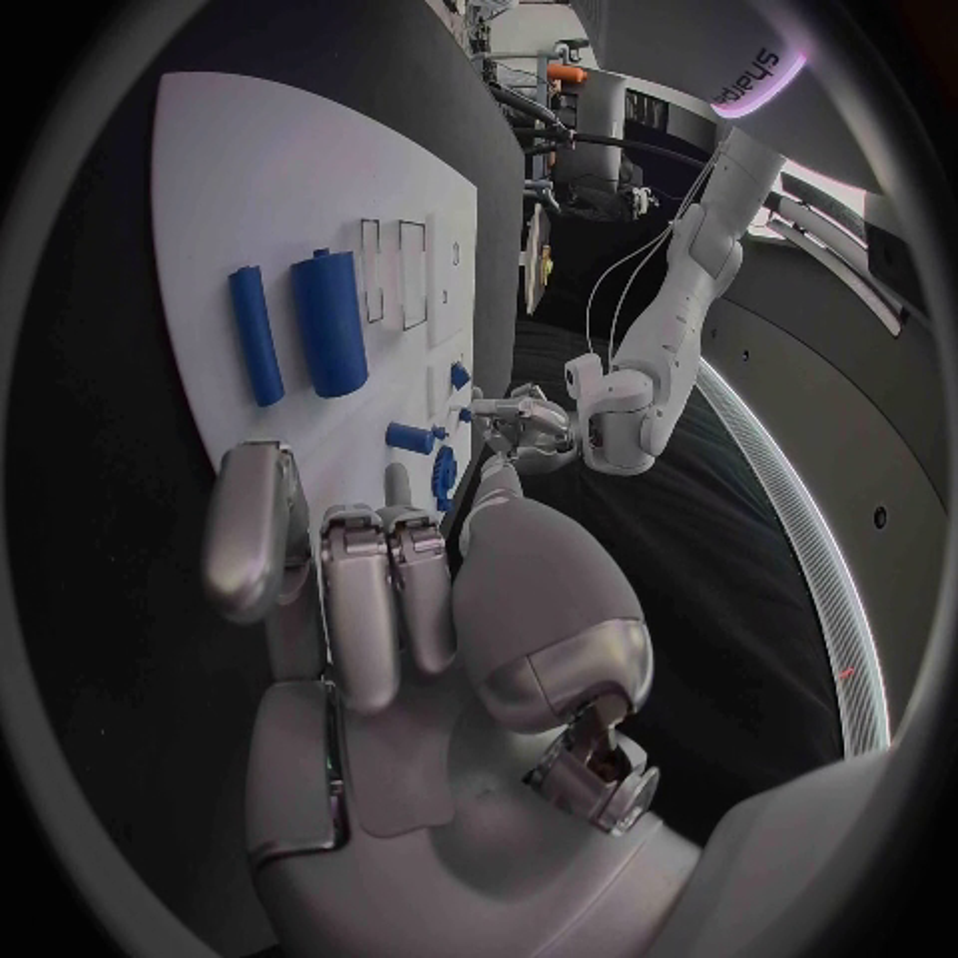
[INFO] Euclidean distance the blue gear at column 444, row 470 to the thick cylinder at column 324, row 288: 26.3 centimeters
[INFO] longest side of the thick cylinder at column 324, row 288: 6.0 centimeters
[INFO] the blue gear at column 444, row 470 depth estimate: 35.4 centimeters
